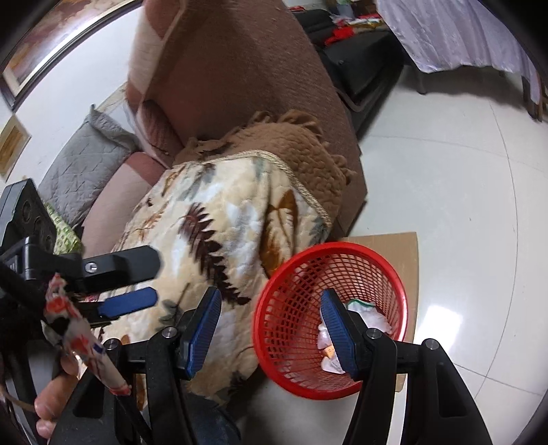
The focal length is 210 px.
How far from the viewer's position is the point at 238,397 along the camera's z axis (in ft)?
1.637

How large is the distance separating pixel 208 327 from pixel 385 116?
1.268 metres

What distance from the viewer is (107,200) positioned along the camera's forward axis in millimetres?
739

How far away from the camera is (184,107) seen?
58.5 cm

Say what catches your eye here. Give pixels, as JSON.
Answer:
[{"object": "twisted white-and-red wrapper", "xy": [77, 329]}]

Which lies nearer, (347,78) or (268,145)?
(268,145)

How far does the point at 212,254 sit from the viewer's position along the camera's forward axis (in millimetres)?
296

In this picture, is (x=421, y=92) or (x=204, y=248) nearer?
(x=204, y=248)

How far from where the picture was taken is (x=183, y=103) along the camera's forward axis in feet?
1.860

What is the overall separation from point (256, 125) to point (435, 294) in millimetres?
586

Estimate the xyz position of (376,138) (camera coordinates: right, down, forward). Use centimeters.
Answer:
(51.1, -47.1, 83.3)

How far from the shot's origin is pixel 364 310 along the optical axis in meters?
0.322

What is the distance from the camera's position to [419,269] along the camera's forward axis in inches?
17.92

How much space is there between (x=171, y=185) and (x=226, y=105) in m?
0.292

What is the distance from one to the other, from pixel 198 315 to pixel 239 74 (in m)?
0.449

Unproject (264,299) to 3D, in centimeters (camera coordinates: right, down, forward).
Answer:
(-0.8, 9.2, 30.3)

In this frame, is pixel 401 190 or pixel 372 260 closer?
pixel 372 260

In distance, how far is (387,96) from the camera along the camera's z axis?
3.310 ft
